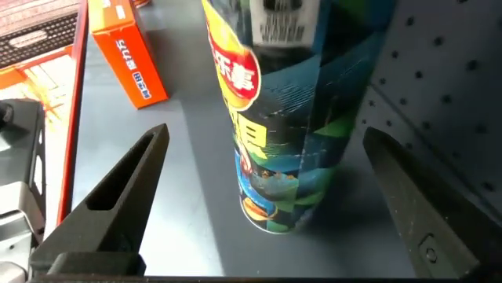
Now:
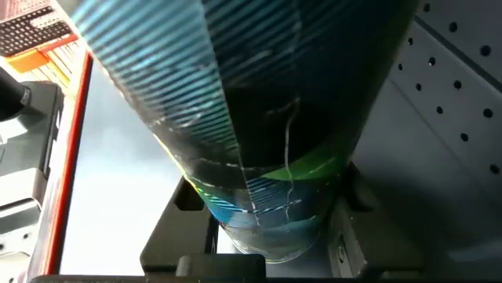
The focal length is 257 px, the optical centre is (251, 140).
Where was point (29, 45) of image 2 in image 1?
[7, 64]
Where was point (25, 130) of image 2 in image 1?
[8, 147]
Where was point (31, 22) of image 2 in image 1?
[10, 42]
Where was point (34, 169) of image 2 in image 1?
[20, 182]
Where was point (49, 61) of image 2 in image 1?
[26, 79]
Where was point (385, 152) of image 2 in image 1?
hidden
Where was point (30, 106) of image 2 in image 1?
[13, 123]
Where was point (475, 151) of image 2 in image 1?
hidden
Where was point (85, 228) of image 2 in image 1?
hidden
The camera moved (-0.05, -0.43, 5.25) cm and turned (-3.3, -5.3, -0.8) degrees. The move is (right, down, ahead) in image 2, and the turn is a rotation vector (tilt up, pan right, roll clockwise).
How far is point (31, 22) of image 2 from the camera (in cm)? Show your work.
Match in image 1: (10, 42)
Lens distortion: small
Without the rotation = (10, 42) rotated by (3.3, 5.3, 0.8) degrees = (48, 30)
Shift in x = 48 - 31 = 17 px
Pixels from centre = 48 - 251 = -203 px
Depth = (focal length * move right - pixels from centre * move ahead) / shift = (257 * (-0.05) - (-203) * 5.25) / 17 = (-12.85 - (-1065.75)) / 17 = 1052.9 / 17 = 61.9 cm
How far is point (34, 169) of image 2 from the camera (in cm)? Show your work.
Match in image 1: (20, 182)
Lens distortion: small
Without the rotation = (20, 182) rotated by (3.3, 5.3, 0.8) degrees = (61, 162)
Shift in x = 61 - 34 = 27 px
Pixels from centre = 61 - 251 = -190 px
Depth = (focal length * move right - pixels from centre * move ahead) / shift = (257 * (-0.05) - (-190) * 5.25) / 27 = (-12.85 - (-997.5)) / 27 = 984.65 / 27 = 36.5 cm
